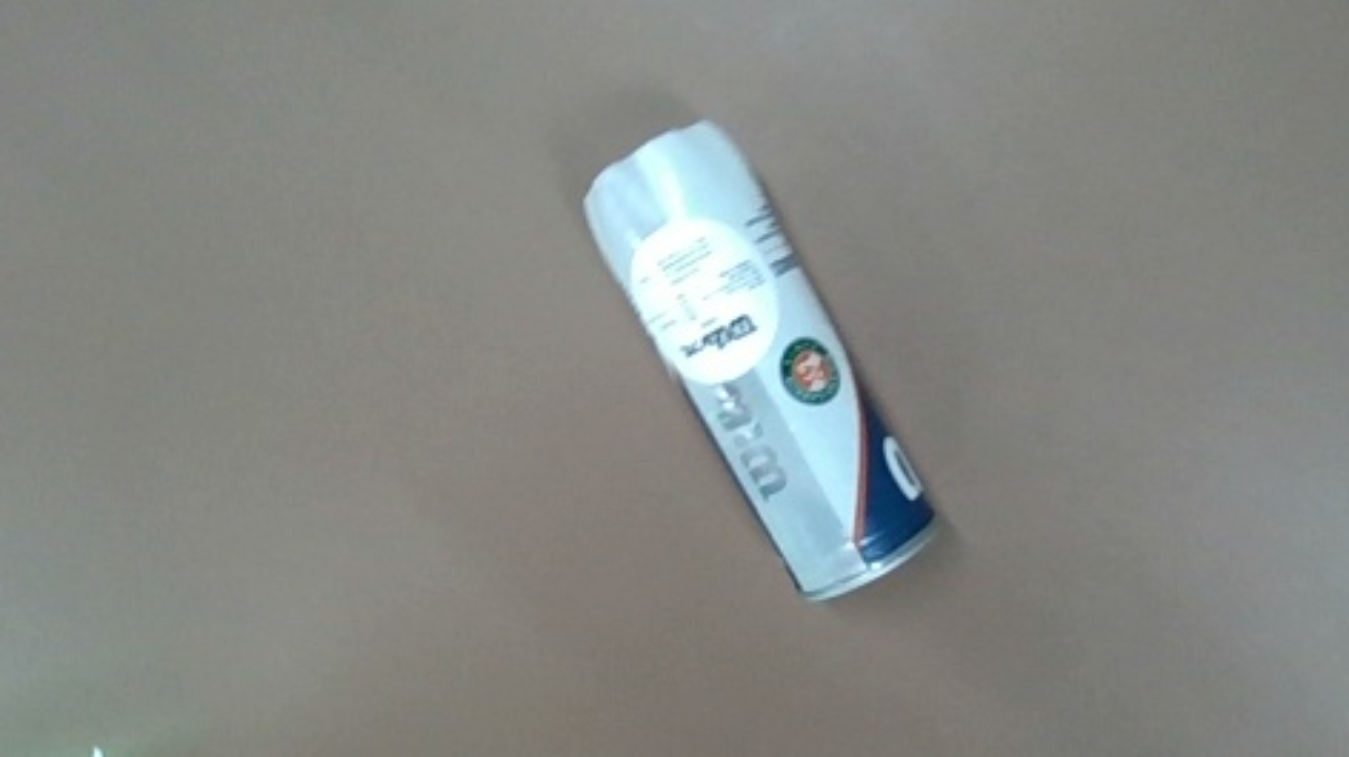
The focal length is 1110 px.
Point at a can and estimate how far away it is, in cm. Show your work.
Location: (687, 227)
Edges: (640, 150), (886, 569)
Size in the image = √((886 − 640)² + (569 − 150)²) = 486 px
Actual size ≈ 21.0 cm
Distance from the camera = focal length × actual size / size in the image = 1110 × 21.0 / 486 = 48.0 cm
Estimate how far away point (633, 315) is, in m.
0.552
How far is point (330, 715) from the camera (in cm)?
63.2
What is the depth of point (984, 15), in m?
0.496
